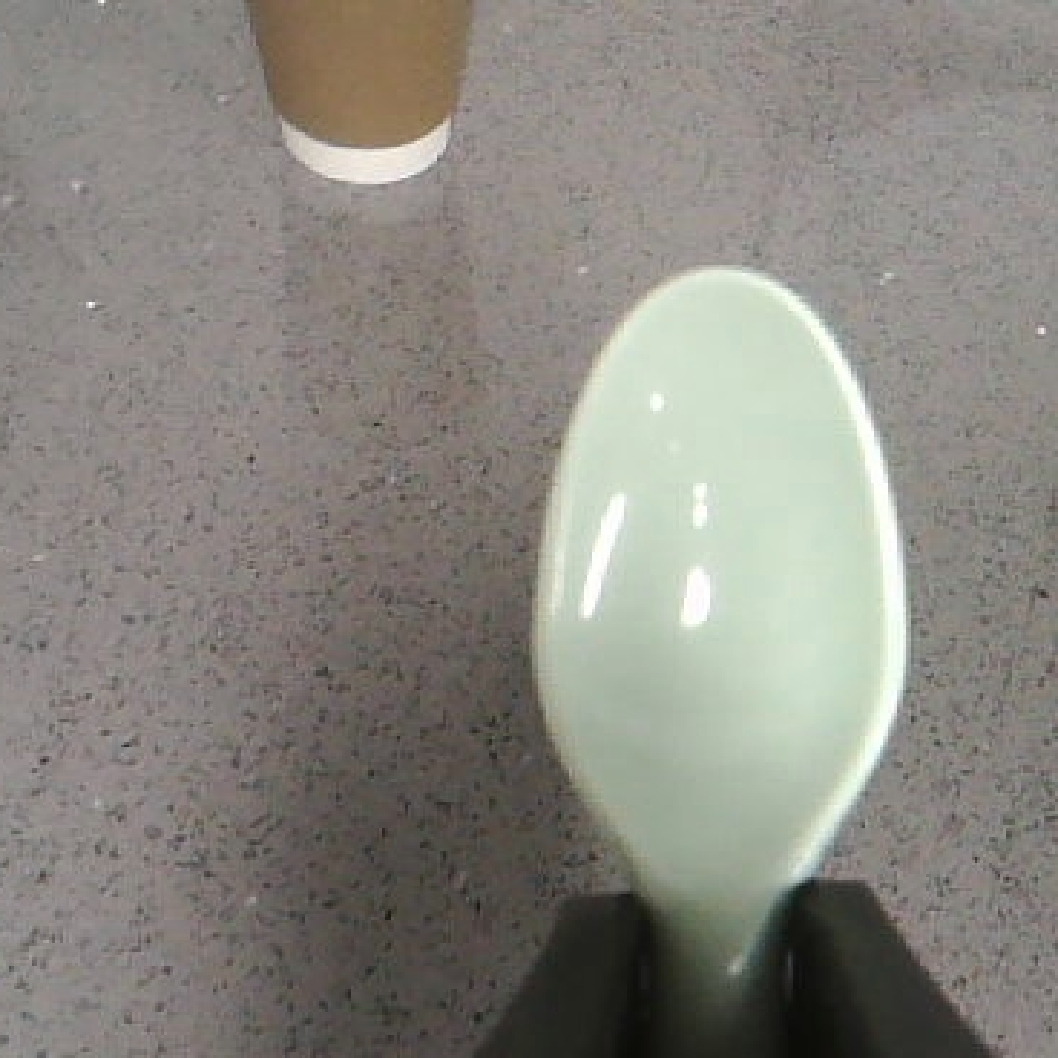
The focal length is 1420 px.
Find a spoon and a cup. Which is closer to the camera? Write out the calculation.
Spoon: pixel (720, 633), depth ≈ 12.4 cm
Cup: pixel (360, 73), depth ≈ 45.3 cm
Comparison: 12.4 < 45.3
Answer: spoon
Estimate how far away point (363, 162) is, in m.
0.488
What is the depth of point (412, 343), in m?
0.464
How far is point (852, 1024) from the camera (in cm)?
9.2
